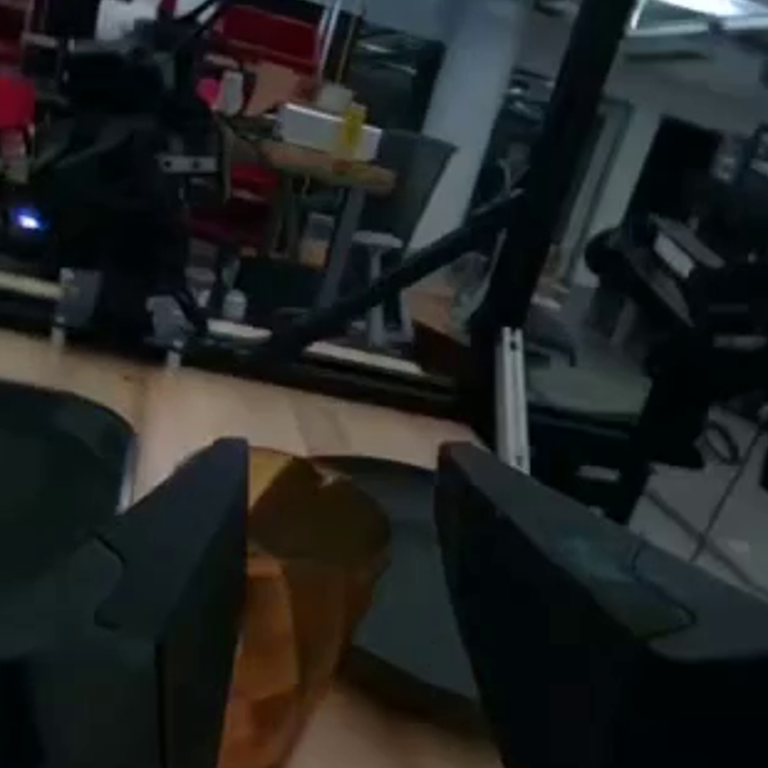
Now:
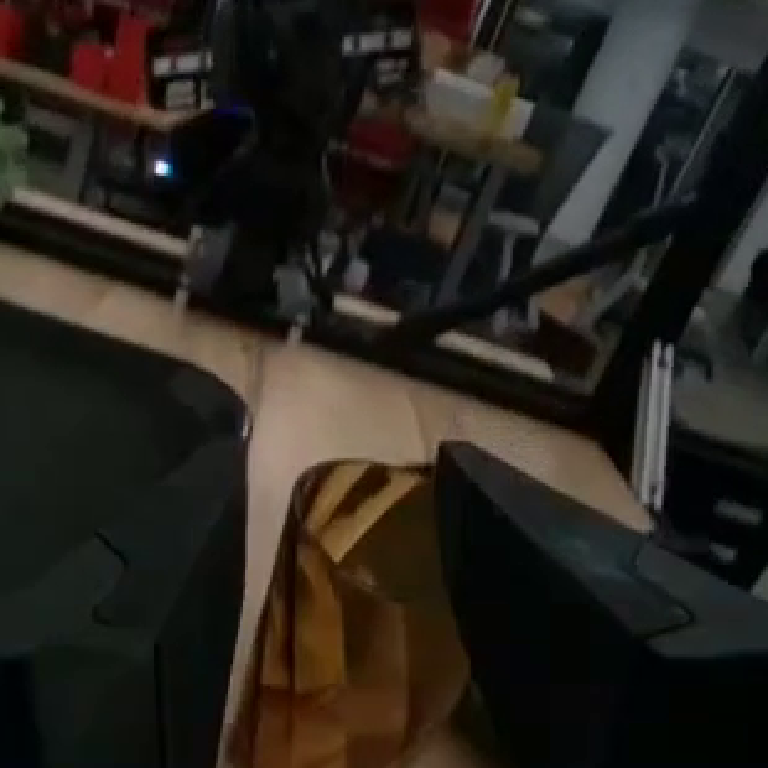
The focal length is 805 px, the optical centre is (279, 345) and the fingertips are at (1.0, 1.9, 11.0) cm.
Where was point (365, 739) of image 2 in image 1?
[265, 701]
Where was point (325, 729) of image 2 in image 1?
[238, 700]
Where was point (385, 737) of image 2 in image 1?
[281, 695]
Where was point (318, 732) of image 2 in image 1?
[235, 704]
